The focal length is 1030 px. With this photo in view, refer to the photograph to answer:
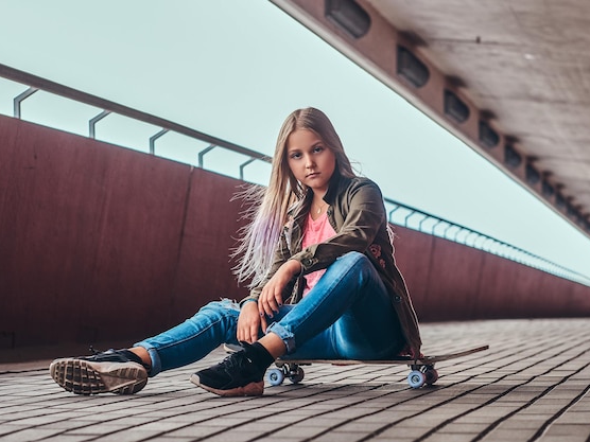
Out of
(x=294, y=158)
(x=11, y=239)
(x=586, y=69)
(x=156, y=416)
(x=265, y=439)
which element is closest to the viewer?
(x=265, y=439)

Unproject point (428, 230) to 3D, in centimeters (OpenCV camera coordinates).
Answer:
(190, 14, 1465)

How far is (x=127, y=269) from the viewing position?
7.25 m

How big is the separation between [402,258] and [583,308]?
1299cm

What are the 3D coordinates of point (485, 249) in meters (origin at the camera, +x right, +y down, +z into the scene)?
(3.25, 0.49, 17.58)

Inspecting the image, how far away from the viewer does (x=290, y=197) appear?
4457 millimetres

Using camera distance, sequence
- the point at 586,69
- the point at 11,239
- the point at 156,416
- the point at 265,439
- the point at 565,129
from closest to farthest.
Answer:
the point at 265,439, the point at 156,416, the point at 11,239, the point at 586,69, the point at 565,129

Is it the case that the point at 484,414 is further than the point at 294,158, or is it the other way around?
the point at 294,158

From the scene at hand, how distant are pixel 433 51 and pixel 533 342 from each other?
927 centimetres

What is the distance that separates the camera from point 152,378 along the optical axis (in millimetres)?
5113

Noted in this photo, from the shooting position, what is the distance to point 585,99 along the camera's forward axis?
19398mm

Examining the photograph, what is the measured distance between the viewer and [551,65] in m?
17.1

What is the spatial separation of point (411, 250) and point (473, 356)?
7.09m

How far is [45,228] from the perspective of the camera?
637 centimetres

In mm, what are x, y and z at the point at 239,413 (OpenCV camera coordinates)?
(-191, 664, 3545)

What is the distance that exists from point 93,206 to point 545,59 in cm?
1164

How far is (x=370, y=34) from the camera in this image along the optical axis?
15.0 meters

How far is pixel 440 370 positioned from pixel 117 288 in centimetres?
256

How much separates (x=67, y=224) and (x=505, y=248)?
14.0m

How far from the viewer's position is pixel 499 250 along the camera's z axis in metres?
18.8

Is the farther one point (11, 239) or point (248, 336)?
point (11, 239)

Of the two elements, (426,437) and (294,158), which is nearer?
(426,437)

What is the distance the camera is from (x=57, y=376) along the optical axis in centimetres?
397
